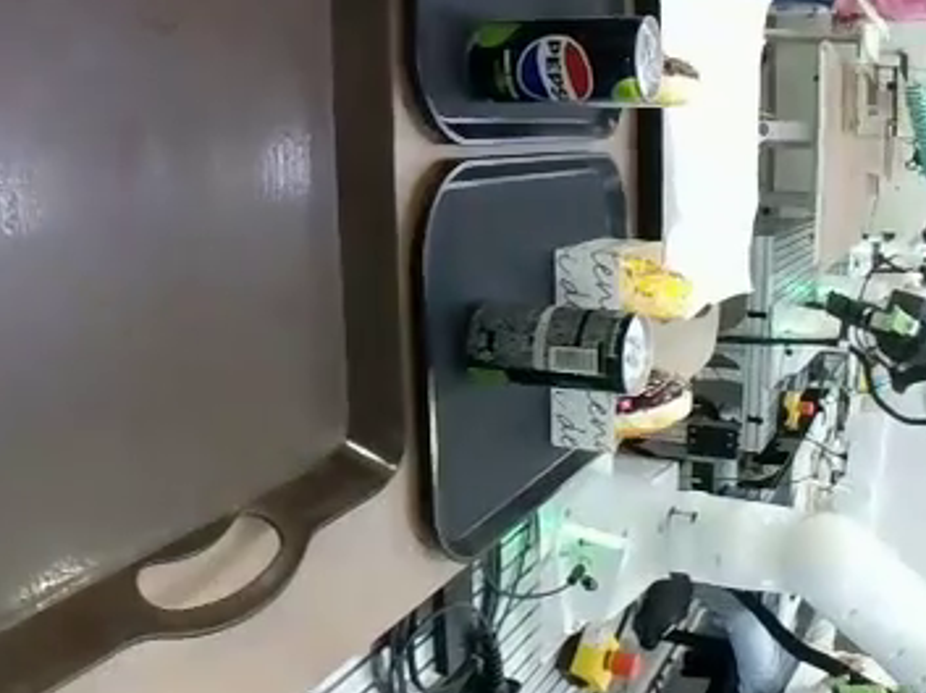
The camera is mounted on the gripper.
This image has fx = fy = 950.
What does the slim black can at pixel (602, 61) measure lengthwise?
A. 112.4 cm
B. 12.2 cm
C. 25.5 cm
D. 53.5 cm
B
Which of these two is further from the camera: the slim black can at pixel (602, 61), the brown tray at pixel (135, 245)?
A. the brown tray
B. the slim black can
B
